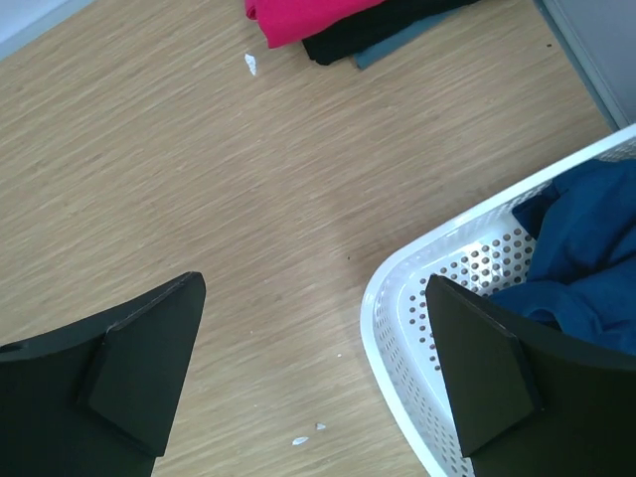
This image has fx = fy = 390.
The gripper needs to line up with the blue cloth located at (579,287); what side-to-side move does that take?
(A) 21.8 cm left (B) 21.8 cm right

B

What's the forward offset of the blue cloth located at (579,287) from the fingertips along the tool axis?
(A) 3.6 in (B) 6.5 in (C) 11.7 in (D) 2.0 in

A

